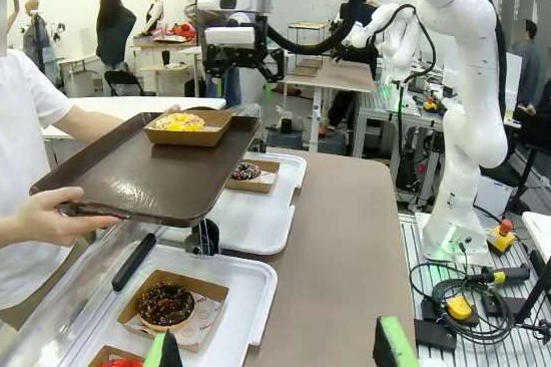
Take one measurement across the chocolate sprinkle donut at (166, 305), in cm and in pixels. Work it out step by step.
Physical size: about 8.9 cm
Edge pixels: (138, 303), (193, 303)
Size in the image = 193 - 138 = 55 px
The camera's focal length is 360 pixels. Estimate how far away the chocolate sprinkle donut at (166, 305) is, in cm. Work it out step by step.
Depth = focal length * physical size / size in the image = 360 * 8.9 / 55 = 58.3 cm
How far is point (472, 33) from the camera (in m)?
0.588
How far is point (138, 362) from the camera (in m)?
0.467
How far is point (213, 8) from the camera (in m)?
0.520
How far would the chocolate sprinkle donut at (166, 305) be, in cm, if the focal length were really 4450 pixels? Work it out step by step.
Depth = focal length * physical size / size in the image = 4450 * 8.9 / 55 = 720.1 cm
